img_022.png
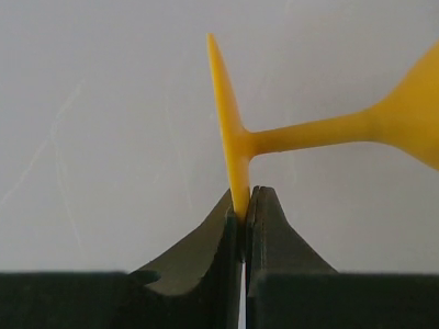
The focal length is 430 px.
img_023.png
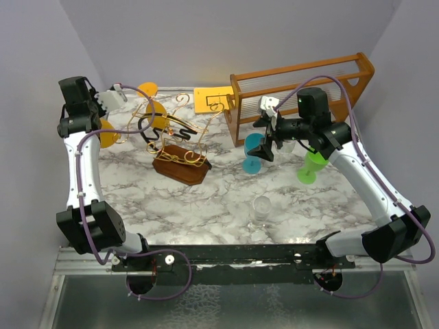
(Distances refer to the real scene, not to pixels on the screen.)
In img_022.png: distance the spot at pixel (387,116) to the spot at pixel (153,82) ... 0.153 m
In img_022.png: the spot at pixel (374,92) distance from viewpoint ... 0.290 m
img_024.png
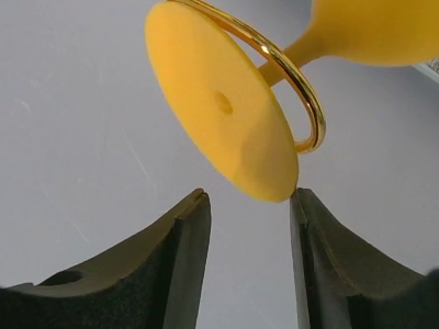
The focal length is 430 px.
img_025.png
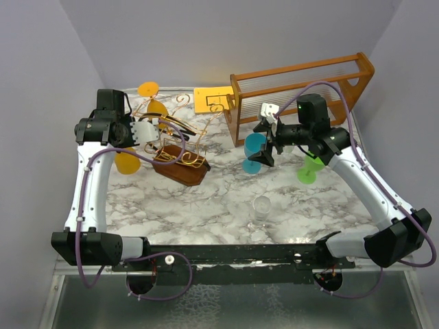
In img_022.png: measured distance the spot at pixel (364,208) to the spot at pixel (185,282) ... 0.219 m
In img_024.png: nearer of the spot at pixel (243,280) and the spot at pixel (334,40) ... the spot at pixel (334,40)
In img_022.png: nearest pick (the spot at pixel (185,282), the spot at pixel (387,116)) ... the spot at pixel (185,282)
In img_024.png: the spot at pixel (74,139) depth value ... 0.382 m
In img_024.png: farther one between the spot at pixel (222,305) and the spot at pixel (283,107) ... the spot at pixel (283,107)
